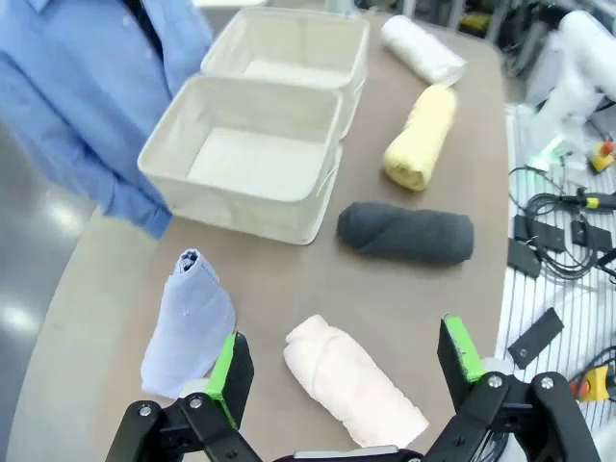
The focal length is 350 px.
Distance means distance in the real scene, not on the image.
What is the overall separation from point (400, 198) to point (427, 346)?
25.7cm

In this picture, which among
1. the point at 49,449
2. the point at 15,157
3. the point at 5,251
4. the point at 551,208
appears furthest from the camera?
the point at 15,157

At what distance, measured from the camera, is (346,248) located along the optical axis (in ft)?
1.853

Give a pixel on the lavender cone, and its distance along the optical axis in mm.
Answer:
[188,321], 392 mm

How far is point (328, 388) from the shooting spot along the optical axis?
1.355 feet

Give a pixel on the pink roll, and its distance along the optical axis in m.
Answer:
[357, 380], 0.409 m

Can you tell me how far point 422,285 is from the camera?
0.534m

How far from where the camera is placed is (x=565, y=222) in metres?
0.715

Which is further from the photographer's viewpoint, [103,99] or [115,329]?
[115,329]

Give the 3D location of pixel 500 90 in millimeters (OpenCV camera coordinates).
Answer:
(473, -356, 713)

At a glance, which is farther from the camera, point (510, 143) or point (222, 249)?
point (510, 143)

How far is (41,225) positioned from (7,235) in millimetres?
361

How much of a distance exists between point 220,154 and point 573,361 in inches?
34.56

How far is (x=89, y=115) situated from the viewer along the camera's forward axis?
523mm

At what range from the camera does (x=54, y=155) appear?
0.493m

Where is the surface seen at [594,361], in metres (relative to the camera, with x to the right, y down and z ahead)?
(0.613, 0.268, 0.525)

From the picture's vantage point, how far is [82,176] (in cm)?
55.8

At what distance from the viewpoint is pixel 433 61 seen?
657mm

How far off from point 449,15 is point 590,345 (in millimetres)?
2486
